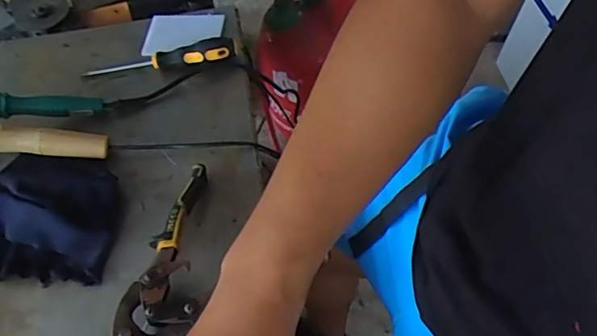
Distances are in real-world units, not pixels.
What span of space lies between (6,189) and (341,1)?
845 millimetres

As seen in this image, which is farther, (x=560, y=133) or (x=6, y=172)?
(x=6, y=172)

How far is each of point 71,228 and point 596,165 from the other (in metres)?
0.451

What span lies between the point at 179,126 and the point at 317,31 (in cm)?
64.6

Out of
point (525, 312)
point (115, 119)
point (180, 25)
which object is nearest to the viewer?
point (525, 312)

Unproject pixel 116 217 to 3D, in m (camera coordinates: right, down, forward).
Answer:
(-0.189, 0.051, 0.544)

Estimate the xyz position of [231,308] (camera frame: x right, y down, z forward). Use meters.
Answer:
(-0.037, 0.077, 0.289)

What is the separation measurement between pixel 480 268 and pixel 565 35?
17.6 centimetres

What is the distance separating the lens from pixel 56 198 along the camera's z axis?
53.3 cm

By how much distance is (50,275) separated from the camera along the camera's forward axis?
0.512 meters

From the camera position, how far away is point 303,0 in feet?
3.838

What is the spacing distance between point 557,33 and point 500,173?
0.319ft

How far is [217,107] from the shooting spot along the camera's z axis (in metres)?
0.657

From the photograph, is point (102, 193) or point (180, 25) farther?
point (180, 25)

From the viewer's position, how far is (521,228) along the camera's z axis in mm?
336

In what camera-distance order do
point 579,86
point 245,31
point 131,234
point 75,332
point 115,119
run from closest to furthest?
point 579,86 → point 75,332 → point 131,234 → point 115,119 → point 245,31

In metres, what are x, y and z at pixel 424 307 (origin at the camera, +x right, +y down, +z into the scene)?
(0.108, 0.120, 0.451)

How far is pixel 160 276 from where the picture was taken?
475mm

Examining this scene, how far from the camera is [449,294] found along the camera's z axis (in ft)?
1.386

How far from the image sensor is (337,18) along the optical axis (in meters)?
1.188

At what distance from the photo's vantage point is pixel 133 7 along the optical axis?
0.959m
